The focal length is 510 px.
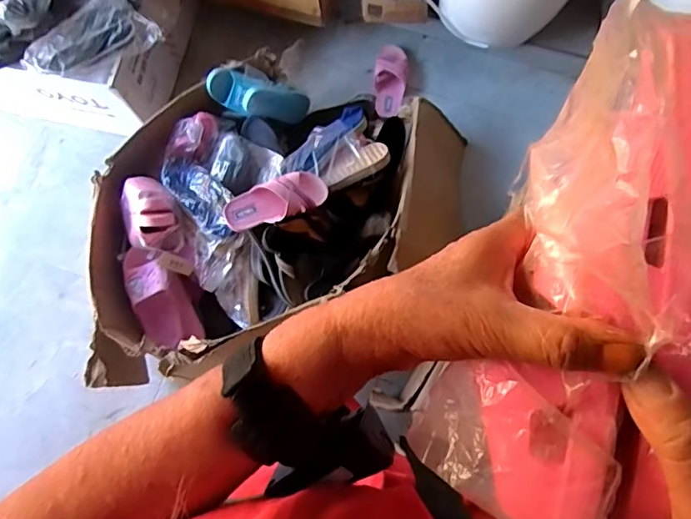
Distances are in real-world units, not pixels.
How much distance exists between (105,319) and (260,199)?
0.42 metres

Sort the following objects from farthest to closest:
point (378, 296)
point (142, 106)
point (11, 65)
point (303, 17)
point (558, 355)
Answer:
point (303, 17) → point (142, 106) → point (11, 65) → point (378, 296) → point (558, 355)

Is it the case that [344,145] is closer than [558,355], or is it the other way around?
[558,355]

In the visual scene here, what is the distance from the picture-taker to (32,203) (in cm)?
140.4

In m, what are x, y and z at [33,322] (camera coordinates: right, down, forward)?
(-0.819, 0.165, 1.338)

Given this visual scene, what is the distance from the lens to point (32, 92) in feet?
4.42

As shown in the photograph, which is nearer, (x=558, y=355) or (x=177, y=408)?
(x=558, y=355)

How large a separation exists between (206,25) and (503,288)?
1.60 meters

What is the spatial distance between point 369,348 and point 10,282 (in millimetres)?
1449

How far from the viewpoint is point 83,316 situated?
134.1 centimetres

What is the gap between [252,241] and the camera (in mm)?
1141

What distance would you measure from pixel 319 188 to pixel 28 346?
86.5 centimetres

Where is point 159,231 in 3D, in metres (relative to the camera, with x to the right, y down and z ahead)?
(-0.409, -0.062, 1.121)

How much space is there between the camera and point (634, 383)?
0.21 m

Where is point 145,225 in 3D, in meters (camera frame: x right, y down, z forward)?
(-0.428, -0.072, 1.090)

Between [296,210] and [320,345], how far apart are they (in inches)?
34.54

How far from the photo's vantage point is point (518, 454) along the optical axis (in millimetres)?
226

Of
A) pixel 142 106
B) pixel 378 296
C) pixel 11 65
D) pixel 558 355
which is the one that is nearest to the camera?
pixel 558 355

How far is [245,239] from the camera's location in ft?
3.75

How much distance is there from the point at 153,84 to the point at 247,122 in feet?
1.12

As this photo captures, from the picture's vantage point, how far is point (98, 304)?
1085 mm

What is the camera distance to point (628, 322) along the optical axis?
8.18 inches
